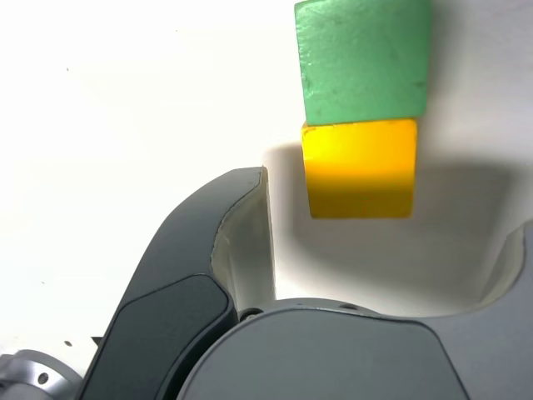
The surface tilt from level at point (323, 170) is 15 deg.
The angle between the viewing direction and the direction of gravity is 33 deg.
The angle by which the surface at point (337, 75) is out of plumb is 87 deg.
